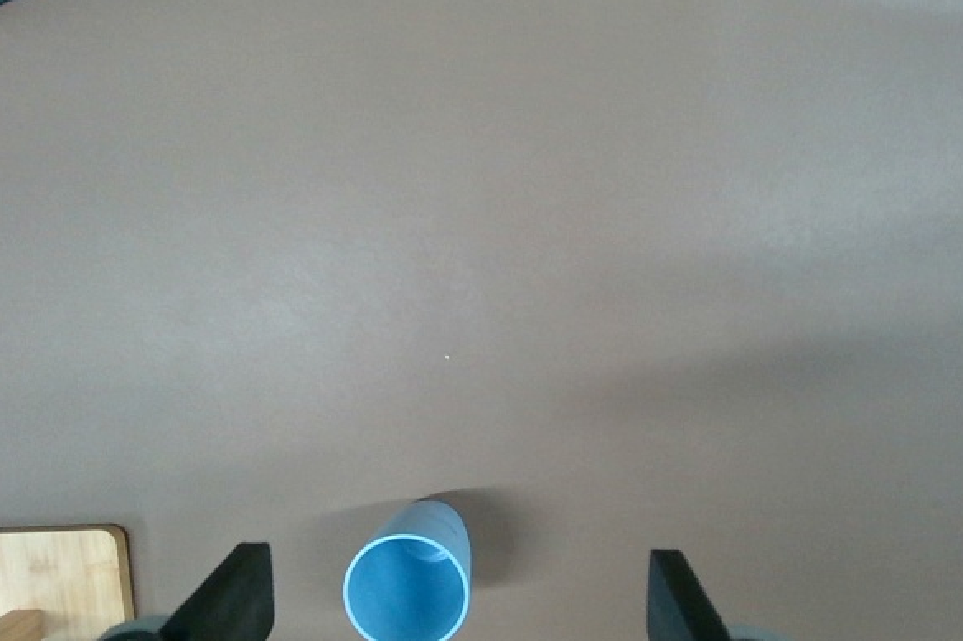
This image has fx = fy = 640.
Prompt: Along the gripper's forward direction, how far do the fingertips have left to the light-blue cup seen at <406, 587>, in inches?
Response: 11.6

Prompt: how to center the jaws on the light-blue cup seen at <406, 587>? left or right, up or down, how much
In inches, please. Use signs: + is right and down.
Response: [-2.4, 5.7]

